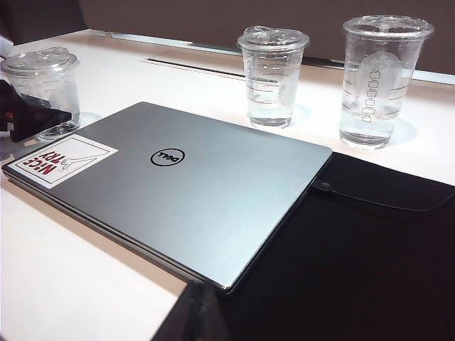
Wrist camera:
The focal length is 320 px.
Comparing the coffee cup at pixel [45, 88] with the mid-height cup at pixel [271, 74], the fingertips are nearer to the mid-height cup.
The distance from the fingertips to the tall cup at pixel [380, 79] is 34.9 cm.
